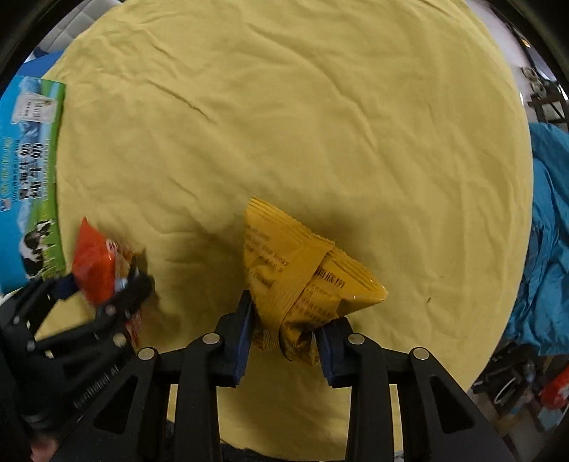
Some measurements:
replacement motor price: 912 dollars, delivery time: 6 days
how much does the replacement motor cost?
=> 912 dollars
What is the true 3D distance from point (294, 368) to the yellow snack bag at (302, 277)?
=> 90mm
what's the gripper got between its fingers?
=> a shiny crinkled wrapper
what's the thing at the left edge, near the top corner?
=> a blue and green printed package
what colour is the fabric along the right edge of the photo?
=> blue
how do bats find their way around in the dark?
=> most bats use echolocation, making calls and listening for the echoes.
